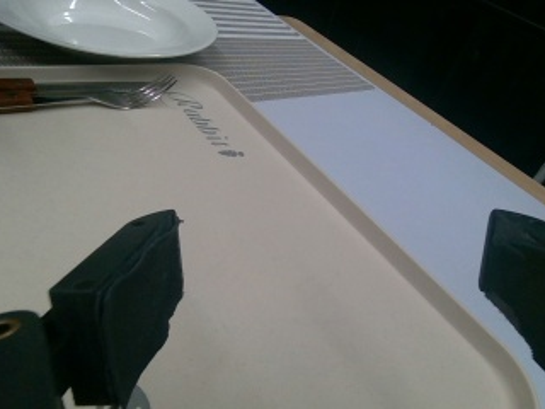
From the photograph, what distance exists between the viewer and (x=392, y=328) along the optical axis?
20.8cm

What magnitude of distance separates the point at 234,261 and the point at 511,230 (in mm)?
159

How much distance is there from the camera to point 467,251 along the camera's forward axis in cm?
28.1

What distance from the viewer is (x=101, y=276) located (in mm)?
67

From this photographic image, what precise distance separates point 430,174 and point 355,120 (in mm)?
101

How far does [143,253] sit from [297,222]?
181 millimetres

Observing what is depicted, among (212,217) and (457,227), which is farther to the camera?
(457,227)

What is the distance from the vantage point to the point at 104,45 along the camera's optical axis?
14.20 inches

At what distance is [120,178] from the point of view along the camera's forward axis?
0.793ft

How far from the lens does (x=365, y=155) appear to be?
0.349 meters

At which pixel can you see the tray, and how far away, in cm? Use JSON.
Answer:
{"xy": [65, 171], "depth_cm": 23.4}

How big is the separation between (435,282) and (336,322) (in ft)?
0.240

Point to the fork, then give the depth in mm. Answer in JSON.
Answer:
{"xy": [120, 94], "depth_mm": 308}

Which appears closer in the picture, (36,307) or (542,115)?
(36,307)

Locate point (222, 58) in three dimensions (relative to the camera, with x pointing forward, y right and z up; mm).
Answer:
(425, -56, 166)

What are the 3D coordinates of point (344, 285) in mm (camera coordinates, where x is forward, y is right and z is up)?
(222, 44, -49)

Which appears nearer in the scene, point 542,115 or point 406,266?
point 406,266

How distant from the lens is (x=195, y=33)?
1.271ft

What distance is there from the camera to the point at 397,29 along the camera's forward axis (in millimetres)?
1502
